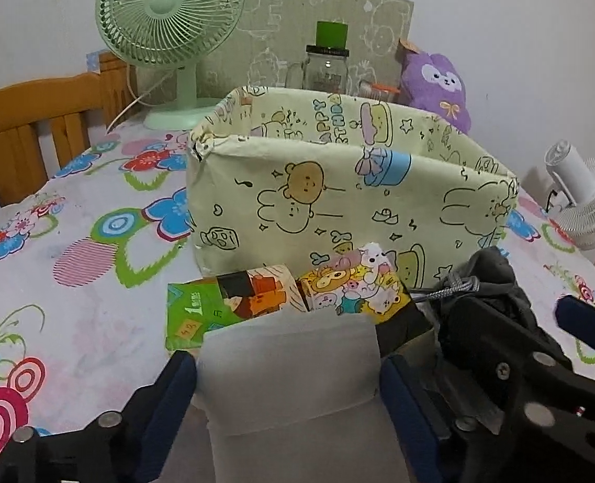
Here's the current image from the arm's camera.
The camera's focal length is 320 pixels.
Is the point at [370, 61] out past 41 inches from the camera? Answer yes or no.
no
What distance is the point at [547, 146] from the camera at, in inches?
around 27.1 inches
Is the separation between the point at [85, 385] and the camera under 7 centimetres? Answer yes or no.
no
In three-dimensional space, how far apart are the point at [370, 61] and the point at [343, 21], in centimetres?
around 10.3 centimetres
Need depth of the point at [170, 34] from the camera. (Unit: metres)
around 0.349 metres
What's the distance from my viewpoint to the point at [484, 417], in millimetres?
around 118 millimetres
